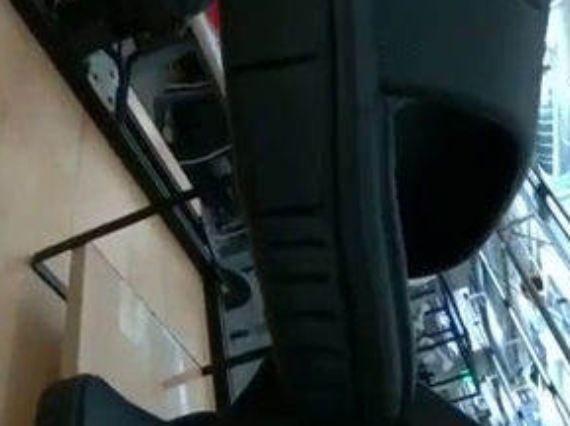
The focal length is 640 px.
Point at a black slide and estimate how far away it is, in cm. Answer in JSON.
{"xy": [314, 164], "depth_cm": 7.7}
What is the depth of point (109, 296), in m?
0.454
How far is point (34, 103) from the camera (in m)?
0.553
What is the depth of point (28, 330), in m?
0.425
